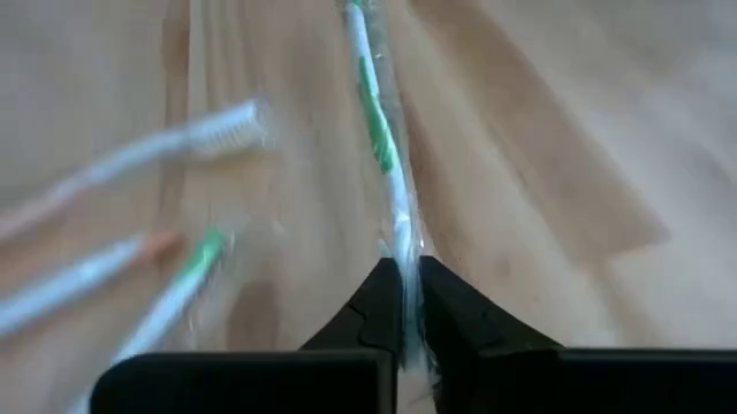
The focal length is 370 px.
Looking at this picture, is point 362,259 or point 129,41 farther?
point 129,41

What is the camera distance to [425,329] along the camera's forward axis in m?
0.09

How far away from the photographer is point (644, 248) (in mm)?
136

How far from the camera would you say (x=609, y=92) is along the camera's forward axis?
7.33 inches

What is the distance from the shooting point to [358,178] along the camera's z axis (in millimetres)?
155

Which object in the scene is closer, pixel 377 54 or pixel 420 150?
pixel 420 150

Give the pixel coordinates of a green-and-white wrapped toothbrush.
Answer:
(380, 138)

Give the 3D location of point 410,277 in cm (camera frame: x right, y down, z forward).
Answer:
(0.9, 1.9, 9.9)

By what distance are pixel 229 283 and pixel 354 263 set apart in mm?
44

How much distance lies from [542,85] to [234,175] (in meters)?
0.16

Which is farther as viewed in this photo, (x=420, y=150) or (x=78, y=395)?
(x=420, y=150)

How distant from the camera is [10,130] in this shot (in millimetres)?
173

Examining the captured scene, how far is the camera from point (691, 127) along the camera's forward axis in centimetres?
17.2

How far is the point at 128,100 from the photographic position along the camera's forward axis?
0.605 feet

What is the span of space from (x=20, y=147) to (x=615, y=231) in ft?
0.84

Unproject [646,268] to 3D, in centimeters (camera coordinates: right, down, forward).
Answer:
(9.6, 2.2, 13.1)

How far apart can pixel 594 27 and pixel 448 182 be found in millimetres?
155

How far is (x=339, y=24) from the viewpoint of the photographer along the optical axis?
0.22m
